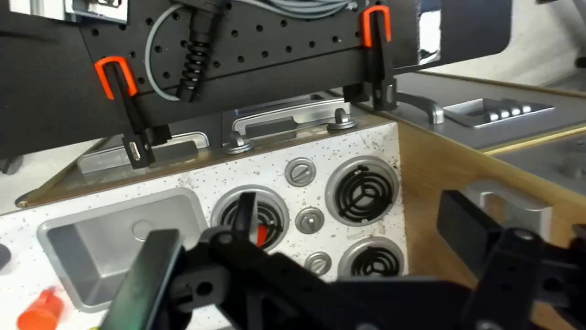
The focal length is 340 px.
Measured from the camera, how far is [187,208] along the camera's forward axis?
623 mm

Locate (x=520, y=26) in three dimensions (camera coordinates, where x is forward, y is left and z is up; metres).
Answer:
(1.099, -0.744, 0.455)

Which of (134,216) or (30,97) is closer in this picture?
(30,97)

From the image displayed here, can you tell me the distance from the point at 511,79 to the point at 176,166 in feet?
3.780

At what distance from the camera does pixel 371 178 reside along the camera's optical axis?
55.4cm

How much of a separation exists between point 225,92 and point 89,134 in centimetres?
14.7

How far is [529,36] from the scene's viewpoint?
1115 mm

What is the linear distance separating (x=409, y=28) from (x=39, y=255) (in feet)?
2.064

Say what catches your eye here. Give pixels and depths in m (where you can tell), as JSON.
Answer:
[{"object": "red strawberry toy", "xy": [261, 235]}, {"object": "grey rectangular sink", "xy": [105, 234], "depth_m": 0.615}, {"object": "black perforated table", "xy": [270, 85], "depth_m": 0.357}, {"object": "round black coil burner", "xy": [270, 215], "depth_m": 0.567}]

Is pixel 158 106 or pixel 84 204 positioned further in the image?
pixel 84 204

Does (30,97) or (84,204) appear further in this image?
(84,204)

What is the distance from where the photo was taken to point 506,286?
8.2cm

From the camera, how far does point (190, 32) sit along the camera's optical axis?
12.29 inches

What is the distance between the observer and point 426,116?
547 mm

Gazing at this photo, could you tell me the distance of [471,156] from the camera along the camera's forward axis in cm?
39.2

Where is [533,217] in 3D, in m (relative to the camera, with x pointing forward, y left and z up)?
(0.303, -0.217, -0.046)

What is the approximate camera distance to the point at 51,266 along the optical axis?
1.793 ft

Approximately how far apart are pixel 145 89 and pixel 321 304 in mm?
325
